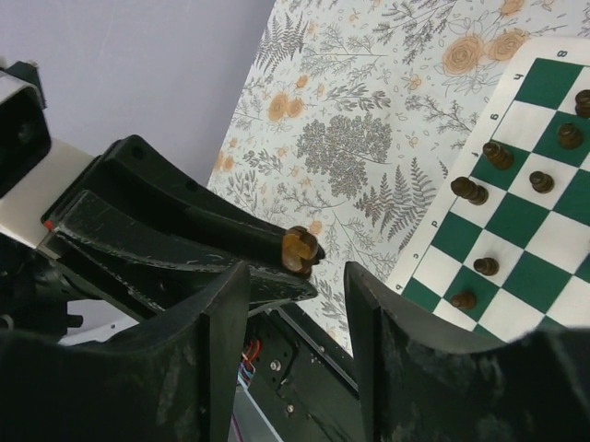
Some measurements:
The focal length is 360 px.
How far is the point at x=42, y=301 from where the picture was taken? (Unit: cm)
Measured from the camera, the point at x=42, y=301 is 24.7 cm away.
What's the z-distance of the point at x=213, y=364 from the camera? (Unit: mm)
Measured from the camera, the point at x=213, y=364 is 93 mm away.
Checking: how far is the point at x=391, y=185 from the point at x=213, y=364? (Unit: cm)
The distance of the point at x=391, y=185 from the point at x=213, y=364 is about 33.8 cm.
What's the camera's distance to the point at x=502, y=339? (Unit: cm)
The distance between the lens and the point at x=502, y=339 is 29.8 cm.
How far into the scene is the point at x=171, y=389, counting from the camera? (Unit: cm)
The range from the camera to the point at x=171, y=389 is 6.4 cm.
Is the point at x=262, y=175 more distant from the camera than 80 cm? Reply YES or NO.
NO
